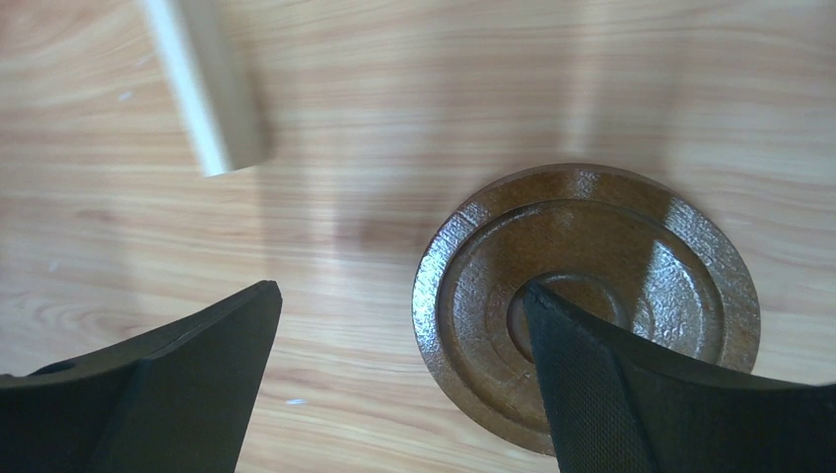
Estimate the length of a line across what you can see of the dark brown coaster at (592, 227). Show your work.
True size ≈ 10.6 cm
Opposite edges: (424, 361), (723, 233)
Apparent size = √((723 - 424)² + (361 - 233)²) = 325 px
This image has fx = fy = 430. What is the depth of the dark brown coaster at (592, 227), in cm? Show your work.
Depth = focal length · true size / apparent size = 430 · 10.6 / 325 = 14.0 cm
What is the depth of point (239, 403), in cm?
11.6
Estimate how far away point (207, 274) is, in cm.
20.4
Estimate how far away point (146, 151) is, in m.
0.19
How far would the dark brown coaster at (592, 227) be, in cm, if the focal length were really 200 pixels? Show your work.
Depth = focal length · true size / apparent size = 200 · 10.6 / 325 = 6.5 cm
